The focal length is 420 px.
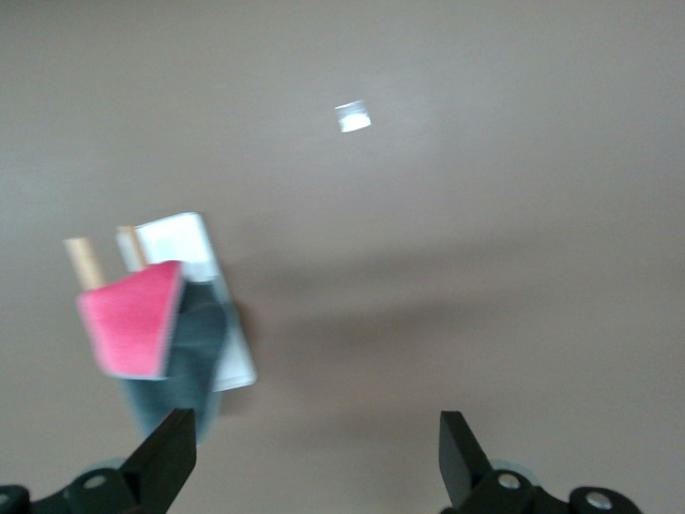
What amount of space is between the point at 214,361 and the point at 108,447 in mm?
301

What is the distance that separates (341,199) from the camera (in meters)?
0.504

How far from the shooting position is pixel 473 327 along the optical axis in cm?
52.3

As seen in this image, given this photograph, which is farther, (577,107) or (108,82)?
(108,82)

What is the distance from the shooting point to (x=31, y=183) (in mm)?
538

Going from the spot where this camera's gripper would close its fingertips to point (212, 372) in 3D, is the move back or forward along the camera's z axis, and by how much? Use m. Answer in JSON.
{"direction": "forward", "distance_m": 0.304}

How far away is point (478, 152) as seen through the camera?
0.478 meters

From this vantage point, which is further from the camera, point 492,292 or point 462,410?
point 462,410

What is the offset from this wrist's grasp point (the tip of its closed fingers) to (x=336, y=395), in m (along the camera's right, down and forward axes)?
(-0.002, 0.119, 0.397)

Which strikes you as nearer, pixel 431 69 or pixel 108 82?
pixel 431 69

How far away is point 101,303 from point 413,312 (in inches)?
13.79

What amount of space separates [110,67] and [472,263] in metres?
0.498

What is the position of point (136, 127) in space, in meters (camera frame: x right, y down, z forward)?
(-0.259, -0.165, 0.509)

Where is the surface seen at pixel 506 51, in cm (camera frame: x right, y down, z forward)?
(17.7, -23.1, 45.3)

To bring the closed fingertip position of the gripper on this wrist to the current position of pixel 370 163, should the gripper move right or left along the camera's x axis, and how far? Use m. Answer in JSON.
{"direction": "right", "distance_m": 0.040}

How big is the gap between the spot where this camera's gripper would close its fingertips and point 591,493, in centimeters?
9.6

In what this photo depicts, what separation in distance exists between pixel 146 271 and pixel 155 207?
0.408 feet

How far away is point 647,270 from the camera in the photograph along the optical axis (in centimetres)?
48.8

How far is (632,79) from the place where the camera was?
0.447 m

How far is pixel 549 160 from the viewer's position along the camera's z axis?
47.2cm

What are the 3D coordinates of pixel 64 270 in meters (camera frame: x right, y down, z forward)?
(-0.383, 0.012, 0.560)

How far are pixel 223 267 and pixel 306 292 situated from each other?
0.114m

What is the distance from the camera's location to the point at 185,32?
1.572 ft

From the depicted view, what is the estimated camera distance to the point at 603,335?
51.0 centimetres

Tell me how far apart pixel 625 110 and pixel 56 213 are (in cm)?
70.5
